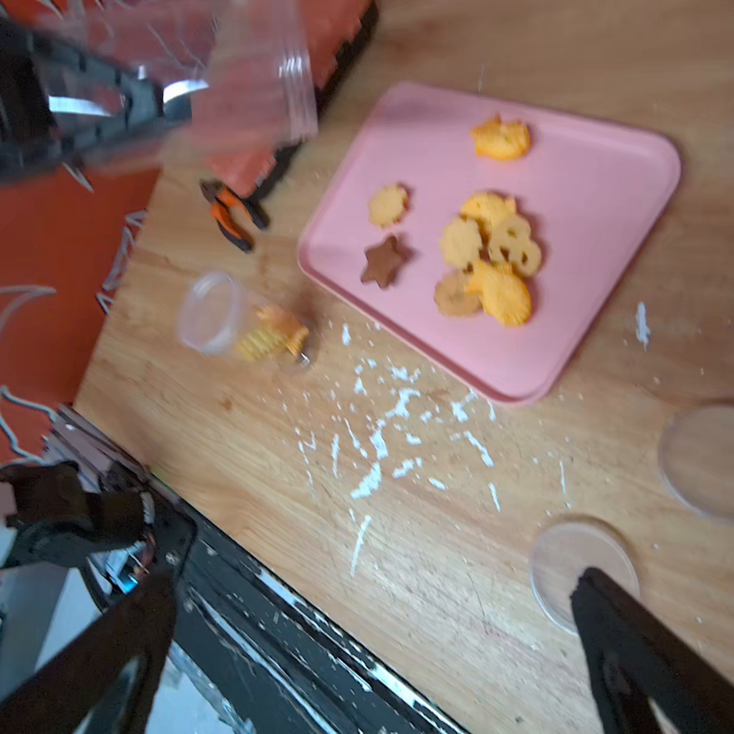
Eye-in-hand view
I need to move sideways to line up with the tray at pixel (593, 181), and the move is 6.8 in right.
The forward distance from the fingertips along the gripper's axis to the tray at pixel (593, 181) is 11.5 in.
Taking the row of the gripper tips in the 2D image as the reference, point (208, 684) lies below it.
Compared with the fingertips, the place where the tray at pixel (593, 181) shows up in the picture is higher.
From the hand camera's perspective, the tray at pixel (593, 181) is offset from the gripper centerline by 2.3 in up.
